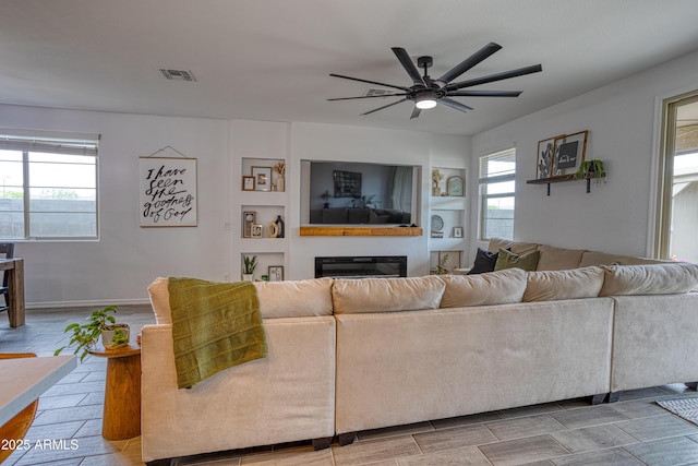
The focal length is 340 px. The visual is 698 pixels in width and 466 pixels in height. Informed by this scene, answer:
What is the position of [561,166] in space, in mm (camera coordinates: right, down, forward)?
(2474, -776, 3986)

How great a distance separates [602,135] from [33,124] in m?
6.69

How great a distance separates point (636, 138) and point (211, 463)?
4.21 metres

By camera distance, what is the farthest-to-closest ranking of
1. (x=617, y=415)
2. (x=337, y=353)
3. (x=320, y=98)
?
(x=320, y=98) > (x=617, y=415) > (x=337, y=353)

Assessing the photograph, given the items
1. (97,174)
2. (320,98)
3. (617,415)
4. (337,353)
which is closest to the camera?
(337,353)

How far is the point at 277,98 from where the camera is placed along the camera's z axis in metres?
3.93

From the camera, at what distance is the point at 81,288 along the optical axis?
15.0ft

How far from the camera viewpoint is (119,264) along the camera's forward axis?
15.3ft

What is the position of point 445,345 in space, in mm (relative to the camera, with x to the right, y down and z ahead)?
(547, 637, 1938)

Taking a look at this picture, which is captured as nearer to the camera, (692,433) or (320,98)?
(692,433)

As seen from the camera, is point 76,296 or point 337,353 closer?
point 337,353

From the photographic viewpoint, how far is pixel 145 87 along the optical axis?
363 cm

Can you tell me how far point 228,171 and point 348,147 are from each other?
5.83ft

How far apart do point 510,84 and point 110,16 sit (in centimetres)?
344

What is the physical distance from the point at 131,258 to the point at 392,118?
4.06m

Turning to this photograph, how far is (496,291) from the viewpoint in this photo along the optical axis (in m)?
2.05

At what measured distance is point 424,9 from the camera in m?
2.21

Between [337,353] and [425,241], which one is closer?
[337,353]

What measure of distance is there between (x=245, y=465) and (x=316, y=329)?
0.75m

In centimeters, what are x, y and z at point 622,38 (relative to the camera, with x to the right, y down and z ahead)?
(203, -144, 254)

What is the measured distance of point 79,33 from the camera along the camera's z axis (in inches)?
99.7

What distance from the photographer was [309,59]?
2.92 metres

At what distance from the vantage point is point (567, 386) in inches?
85.5
